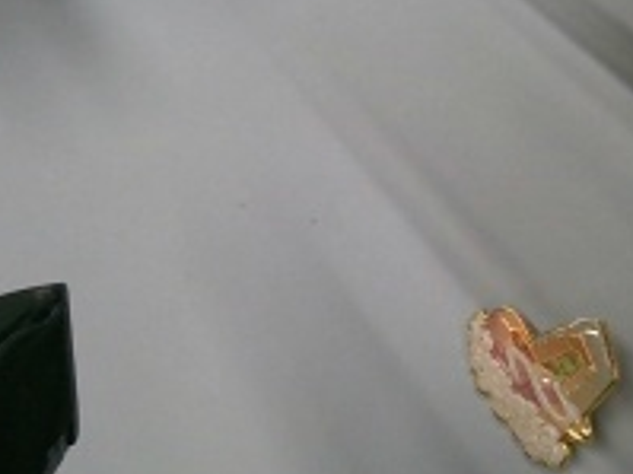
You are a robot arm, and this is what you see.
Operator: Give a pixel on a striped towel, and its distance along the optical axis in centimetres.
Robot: not found
Operator: Give the pixel coordinates of a pin.
Robot: (542, 383)
Operator: How far is the point at (55, 431) from where the picture was taken (centimetres)?
Robot: 7.4
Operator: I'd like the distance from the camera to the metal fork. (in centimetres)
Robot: no metal fork in this image
